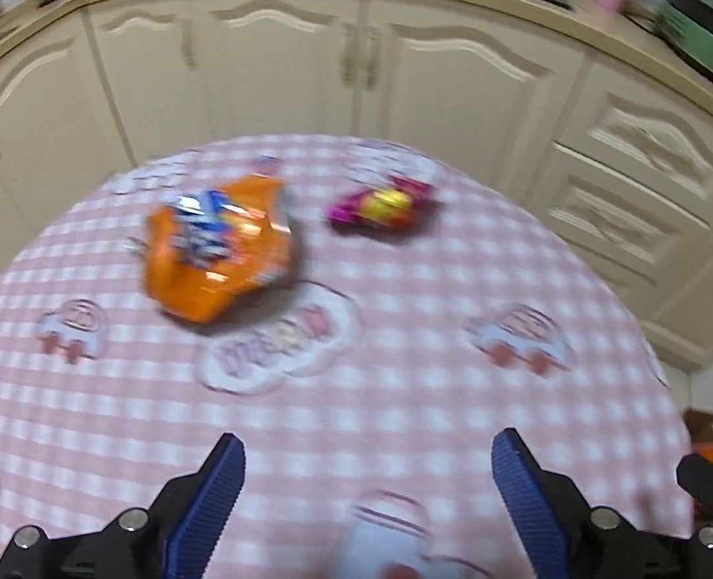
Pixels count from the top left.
Nearer to camera: point (416, 238), or point (59, 479)?
=> point (59, 479)
What's the camera's distance to point (609, 488)?
=> 180mm
In terms of distance from the camera, by what margin does point (246, 220) exceed point (531, 529)?
=> 152mm
Now find how far point (609, 488) is from point (246, 220).
=> 266mm
What depth does the camera see point (622, 140) at?
=> 604mm
